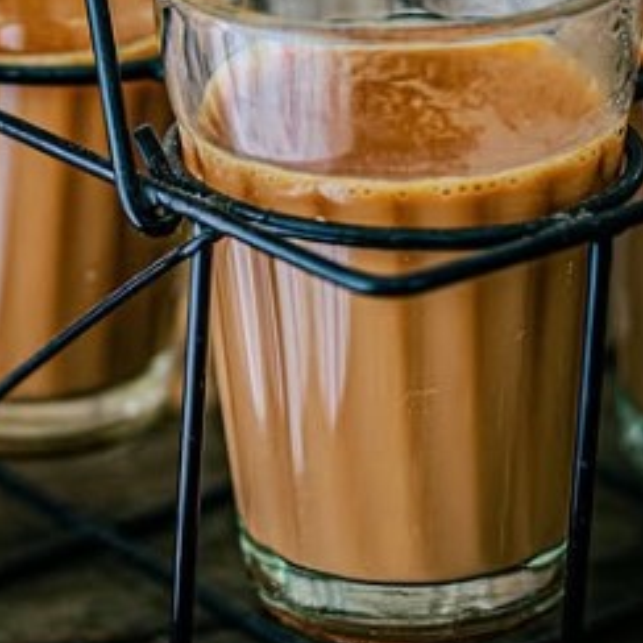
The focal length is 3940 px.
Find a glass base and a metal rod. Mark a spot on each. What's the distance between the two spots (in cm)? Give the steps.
Glass base: pixel (401, 602), depth ≈ 49.0 cm
Metal rod: pixel (578, 512), depth ≈ 47.7 cm
Gap in the image plane ≈ 2.4 cm
Depth gap = 49.0 - 47.7 = 1.3 cm
Straight-line distance = √(gap in the image plane² + depth gap²) = √(2.4² + 1.3²) = 2.7 cm
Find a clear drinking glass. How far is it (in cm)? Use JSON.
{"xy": [399, 135], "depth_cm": 46.6}
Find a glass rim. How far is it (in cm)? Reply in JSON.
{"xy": [383, 27], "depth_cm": 45.8}
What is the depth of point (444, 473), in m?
0.48
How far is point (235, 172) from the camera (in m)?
0.47
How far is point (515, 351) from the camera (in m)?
0.48
